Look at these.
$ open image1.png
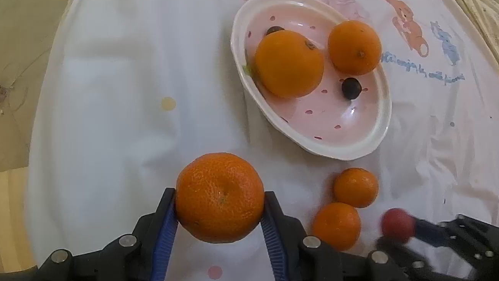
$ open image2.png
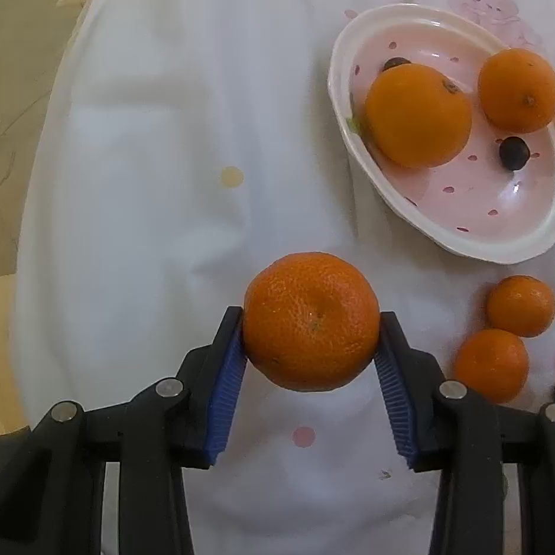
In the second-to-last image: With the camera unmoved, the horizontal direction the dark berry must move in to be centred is left.
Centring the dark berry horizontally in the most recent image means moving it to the left.
